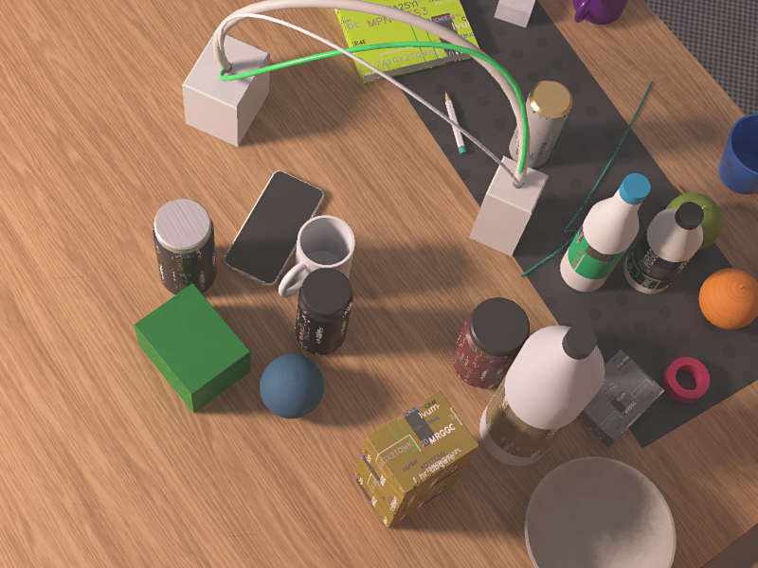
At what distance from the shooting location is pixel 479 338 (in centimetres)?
136.3

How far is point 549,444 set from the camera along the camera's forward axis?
1.37 metres

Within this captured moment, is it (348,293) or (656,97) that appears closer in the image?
(348,293)

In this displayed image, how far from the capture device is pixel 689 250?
1434 millimetres

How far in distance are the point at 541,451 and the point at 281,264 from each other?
38.5 cm

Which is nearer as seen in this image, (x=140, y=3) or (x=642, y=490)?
(x=642, y=490)

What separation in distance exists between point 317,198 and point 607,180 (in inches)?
14.93

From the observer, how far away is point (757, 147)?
5.303ft

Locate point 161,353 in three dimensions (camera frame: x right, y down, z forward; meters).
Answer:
(-0.243, 0.078, 1.376)

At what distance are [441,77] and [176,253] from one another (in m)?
0.47

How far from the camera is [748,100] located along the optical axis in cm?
273.8

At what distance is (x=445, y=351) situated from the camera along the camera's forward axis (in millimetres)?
1486

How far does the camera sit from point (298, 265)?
1.42m

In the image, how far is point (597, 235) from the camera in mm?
1407

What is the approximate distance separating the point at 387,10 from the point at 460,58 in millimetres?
332

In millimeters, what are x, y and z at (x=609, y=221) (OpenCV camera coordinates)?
(260, -70, 1386)

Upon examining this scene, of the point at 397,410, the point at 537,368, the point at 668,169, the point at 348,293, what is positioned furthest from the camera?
the point at 668,169

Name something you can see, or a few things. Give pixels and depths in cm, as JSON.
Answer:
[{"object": "bottle", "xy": [604, 236], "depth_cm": 140.1}]
